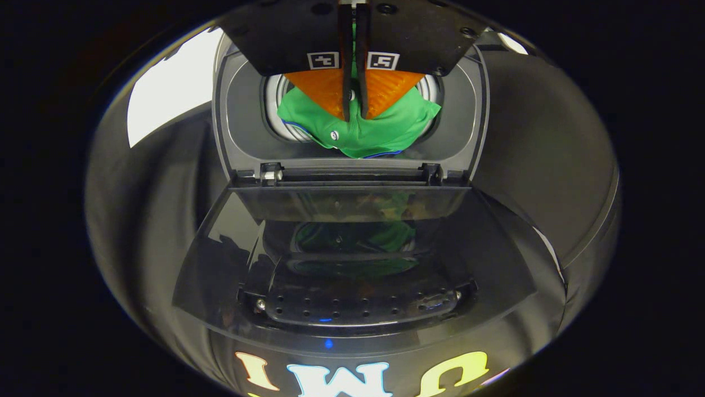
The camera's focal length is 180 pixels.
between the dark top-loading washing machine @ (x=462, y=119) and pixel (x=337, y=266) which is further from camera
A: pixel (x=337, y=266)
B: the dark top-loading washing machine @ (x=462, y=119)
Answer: B: the dark top-loading washing machine @ (x=462, y=119)
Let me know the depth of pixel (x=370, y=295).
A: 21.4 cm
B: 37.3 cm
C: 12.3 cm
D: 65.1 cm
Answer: C: 12.3 cm
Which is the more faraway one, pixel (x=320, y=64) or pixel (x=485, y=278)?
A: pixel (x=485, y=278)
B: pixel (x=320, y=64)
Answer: A: pixel (x=485, y=278)
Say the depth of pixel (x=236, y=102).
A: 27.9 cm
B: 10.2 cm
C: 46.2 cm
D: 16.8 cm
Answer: D: 16.8 cm
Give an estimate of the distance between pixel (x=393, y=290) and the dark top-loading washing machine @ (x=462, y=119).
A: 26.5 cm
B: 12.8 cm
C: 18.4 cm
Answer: A: 26.5 cm
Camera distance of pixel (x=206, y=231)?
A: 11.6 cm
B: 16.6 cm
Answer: B: 16.6 cm
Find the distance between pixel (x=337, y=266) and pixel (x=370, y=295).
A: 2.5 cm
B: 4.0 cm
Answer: B: 4.0 cm
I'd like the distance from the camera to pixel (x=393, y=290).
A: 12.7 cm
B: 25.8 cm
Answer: A: 12.7 cm
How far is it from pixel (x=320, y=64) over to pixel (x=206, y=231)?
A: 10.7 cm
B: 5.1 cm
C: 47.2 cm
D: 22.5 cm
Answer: D: 22.5 cm
